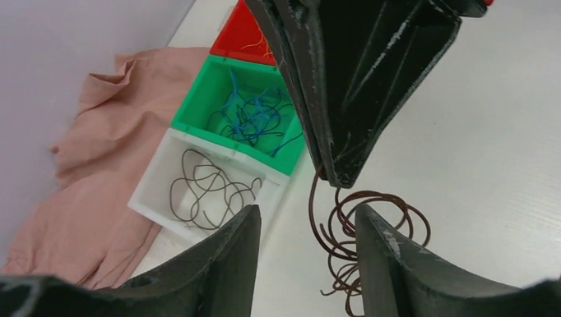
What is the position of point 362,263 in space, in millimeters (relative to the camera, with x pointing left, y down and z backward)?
(-28, 36, -119)

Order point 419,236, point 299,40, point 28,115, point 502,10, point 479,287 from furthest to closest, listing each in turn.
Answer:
point 28,115 → point 502,10 → point 419,236 → point 299,40 → point 479,287

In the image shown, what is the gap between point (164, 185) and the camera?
20.17 inches

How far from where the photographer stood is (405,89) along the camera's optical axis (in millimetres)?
136

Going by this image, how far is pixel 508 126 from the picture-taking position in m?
0.385

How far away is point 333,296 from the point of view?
1.322 feet

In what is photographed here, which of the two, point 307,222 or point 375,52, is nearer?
point 375,52

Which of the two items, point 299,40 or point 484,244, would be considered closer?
point 299,40

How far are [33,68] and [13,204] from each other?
0.739 ft

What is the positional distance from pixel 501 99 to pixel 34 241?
0.709 metres

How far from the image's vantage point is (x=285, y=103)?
52.5 cm

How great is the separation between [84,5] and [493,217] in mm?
676

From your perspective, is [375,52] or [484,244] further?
[484,244]

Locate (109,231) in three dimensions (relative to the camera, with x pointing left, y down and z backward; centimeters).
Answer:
(25.7, 11.1, -55.8)

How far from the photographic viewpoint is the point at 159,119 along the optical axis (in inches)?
23.98

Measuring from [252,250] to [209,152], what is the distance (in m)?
0.388

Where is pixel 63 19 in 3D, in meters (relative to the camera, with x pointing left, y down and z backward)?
(0.340, -0.220, -0.594)

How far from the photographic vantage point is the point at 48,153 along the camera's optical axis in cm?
63.7

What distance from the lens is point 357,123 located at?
0.449 feet

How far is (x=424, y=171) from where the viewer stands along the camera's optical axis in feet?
1.341

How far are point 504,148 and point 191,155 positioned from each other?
0.411 meters

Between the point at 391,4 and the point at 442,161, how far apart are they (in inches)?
12.89

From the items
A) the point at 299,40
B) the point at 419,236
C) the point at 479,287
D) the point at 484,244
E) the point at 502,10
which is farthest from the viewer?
the point at 502,10
